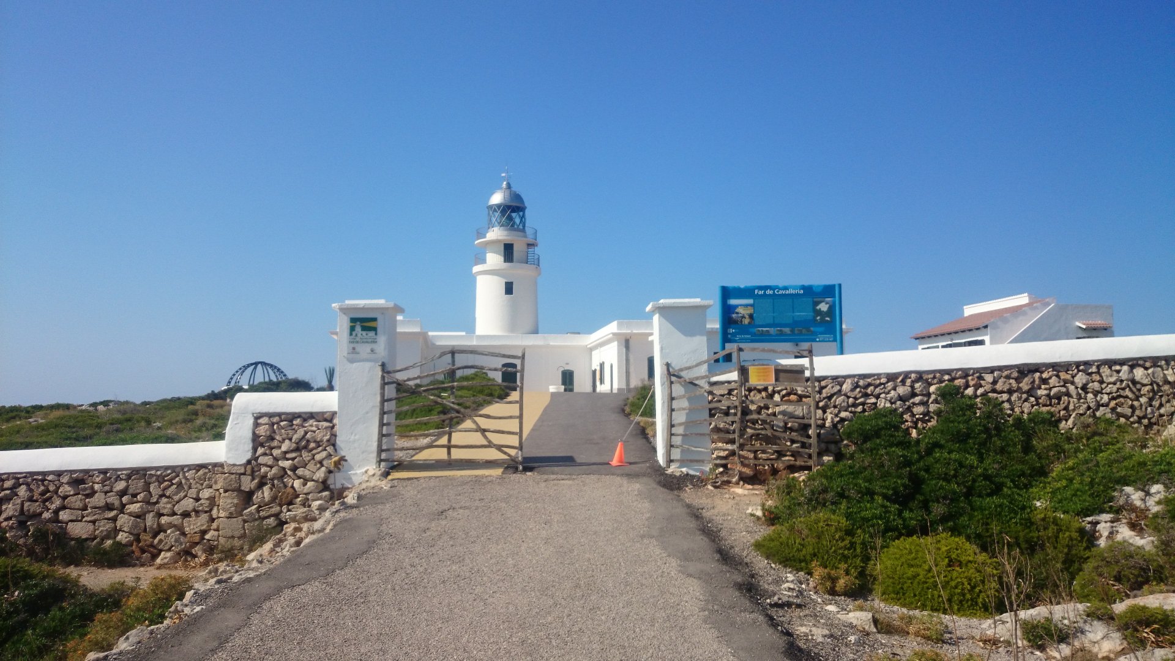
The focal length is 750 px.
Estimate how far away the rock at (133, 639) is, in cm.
615.2
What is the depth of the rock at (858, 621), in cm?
643.8
